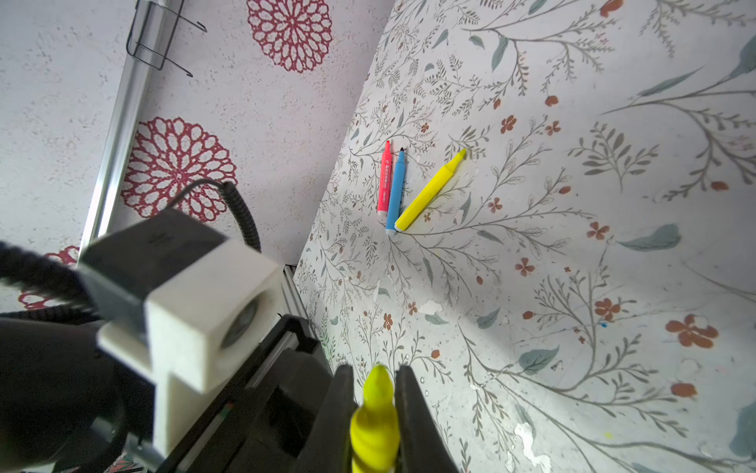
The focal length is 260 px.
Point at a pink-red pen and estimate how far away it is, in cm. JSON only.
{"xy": [384, 180], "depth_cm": 39.8}
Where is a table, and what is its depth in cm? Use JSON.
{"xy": [573, 266], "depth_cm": 19.3}
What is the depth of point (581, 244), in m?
0.19
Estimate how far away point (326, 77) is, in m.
0.61
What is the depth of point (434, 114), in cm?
36.1
